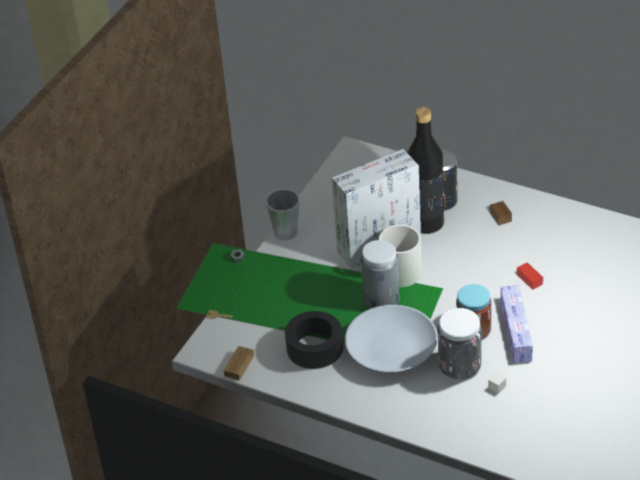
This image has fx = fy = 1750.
Is the block at (500, 213) farther from the camera than the point at (460, 146), or is it the other way around?
A. the point at (460, 146)
B. the block at (500, 213)
Answer: A
Range to the box at (374, 202)?
A. 9.45 metres
B. 5.80 metres
C. 3.55 metres
Answer: C
Please report the distance between the lens and the jar at (459, 343).
A. 3.32 metres
B. 1.79 metres
Answer: A
Let me know the depth of the point at (529, 275).
A. 2.26 metres
B. 0.92 metres
C. 1.44 metres
D. 3.56 metres
Answer: D
Where along the depth axis is the point at (395, 274), counting from the camera?
A. 17.26 metres
B. 10.13 metres
C. 5.94 metres
D. 3.49 metres
Answer: D
need distance the point at (529, 275) to the box at (374, 202)
A. 0.08 metres
B. 0.04 metres
C. 0.17 metres
D. 0.35 metres
Answer: D
